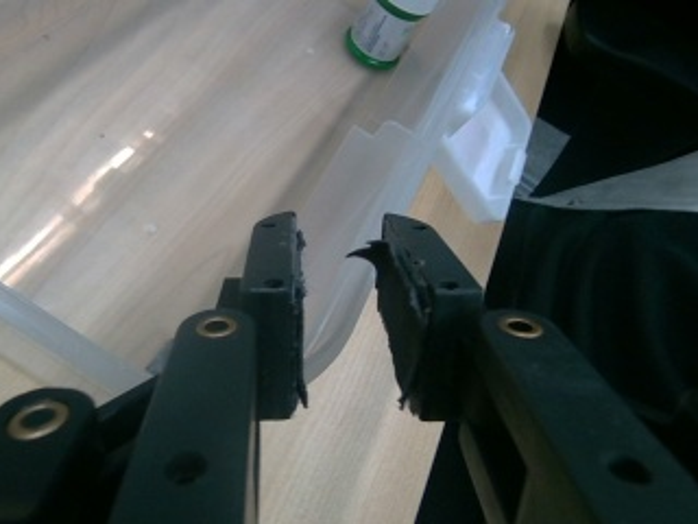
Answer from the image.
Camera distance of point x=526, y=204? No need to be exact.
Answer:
13 inches
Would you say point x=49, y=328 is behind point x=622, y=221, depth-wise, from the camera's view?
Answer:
No
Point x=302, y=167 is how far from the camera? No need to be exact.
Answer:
10 inches
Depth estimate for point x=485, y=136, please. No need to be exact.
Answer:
8 inches
